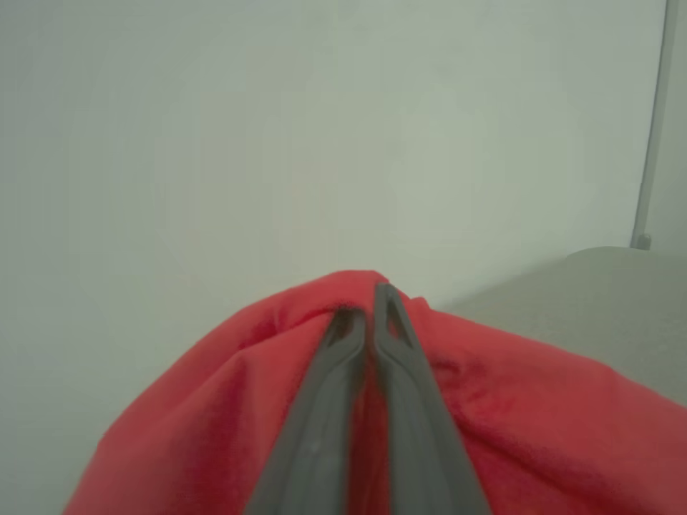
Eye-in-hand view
camera-to-spot at pixel column 131, row 278 distance	37 cm
dist the spot at pixel column 267, row 99 to the spot at pixel column 41, row 287	28 cm
est. distance the spot at pixel column 9, row 494 to the spot at pixel column 149, row 304	25 cm
depth of the spot at pixel column 267, row 99	38 cm
the spot at pixel column 41, row 257 depth	34 cm
